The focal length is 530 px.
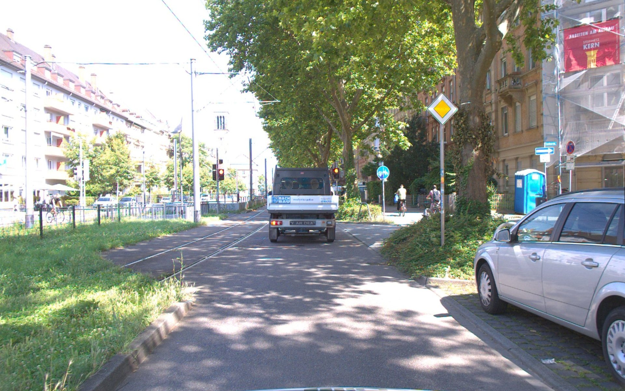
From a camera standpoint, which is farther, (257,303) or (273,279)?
(273,279)

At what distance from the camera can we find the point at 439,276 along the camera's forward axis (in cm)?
876

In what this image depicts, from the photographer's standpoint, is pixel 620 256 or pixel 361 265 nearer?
pixel 620 256

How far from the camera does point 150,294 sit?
23.0ft

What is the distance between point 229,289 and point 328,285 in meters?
1.60

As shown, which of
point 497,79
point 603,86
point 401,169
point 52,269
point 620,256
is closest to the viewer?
point 620,256

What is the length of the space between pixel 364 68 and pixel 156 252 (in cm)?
733

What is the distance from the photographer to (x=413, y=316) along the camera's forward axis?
643cm

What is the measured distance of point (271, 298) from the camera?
758 centimetres

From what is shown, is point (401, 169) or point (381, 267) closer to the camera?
point (381, 267)

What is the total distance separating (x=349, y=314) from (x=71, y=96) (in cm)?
7663

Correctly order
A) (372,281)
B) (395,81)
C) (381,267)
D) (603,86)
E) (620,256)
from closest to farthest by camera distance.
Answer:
1. (620,256)
2. (372,281)
3. (381,267)
4. (603,86)
5. (395,81)

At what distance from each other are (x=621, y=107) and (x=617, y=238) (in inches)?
953

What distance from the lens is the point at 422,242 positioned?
32.8 feet

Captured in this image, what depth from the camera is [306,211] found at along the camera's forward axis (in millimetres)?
15030

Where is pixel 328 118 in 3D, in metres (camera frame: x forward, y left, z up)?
(38.55, -0.80, 5.16)

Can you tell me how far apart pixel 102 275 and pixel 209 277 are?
187 cm

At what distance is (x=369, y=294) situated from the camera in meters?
7.93

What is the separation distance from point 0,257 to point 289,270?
296 inches

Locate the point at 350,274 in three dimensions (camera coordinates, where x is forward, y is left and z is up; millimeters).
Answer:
(9754, -605, -1449)

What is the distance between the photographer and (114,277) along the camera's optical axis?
8755mm

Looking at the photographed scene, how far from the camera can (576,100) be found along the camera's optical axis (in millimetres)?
28432

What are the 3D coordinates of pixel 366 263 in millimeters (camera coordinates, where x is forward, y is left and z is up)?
(11480, -1068, -1473)
